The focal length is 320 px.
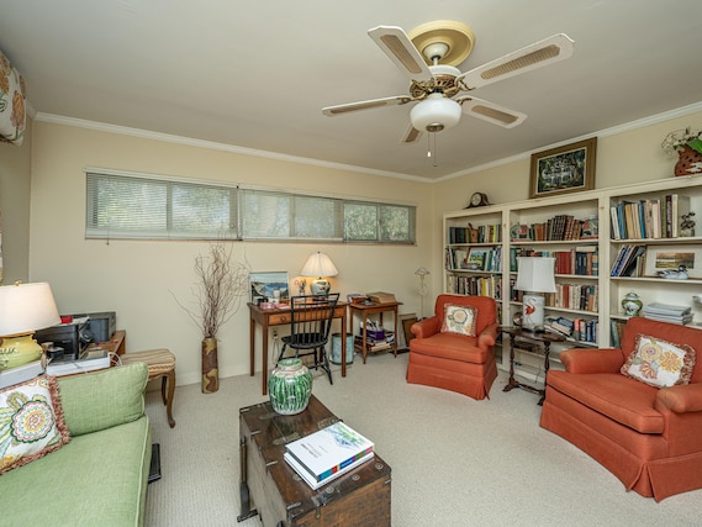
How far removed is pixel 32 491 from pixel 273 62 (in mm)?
2189

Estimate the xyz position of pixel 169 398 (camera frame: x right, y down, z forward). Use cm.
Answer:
(-131, 97, 231)

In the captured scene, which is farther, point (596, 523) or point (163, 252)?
point (163, 252)

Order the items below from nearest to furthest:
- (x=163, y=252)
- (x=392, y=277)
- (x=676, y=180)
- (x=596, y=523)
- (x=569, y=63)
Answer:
(x=596, y=523) < (x=569, y=63) < (x=676, y=180) < (x=163, y=252) < (x=392, y=277)

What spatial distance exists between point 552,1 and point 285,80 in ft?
4.83

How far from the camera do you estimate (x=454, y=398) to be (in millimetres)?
2773

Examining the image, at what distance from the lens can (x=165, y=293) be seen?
3.04 metres

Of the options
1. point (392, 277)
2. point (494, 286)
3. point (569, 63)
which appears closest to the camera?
point (569, 63)

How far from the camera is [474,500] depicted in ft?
5.35

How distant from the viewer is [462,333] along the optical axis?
125 inches

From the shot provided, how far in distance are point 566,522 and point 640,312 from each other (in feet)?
6.23

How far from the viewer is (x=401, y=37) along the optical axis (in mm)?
1120

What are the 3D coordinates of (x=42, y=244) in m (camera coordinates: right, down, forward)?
(-2.49, -0.15, 2.60)

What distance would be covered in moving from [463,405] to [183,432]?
7.09 feet

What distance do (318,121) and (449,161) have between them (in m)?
1.82

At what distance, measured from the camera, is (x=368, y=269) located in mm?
4149

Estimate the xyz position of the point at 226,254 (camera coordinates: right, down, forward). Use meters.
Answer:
(-1.28, -0.09, 3.29)

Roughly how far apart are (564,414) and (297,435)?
1833mm

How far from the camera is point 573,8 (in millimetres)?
1442

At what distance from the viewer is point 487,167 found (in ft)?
12.7

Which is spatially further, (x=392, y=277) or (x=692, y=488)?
(x=392, y=277)

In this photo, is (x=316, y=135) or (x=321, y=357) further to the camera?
(x=321, y=357)

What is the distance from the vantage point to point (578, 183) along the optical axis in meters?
2.96
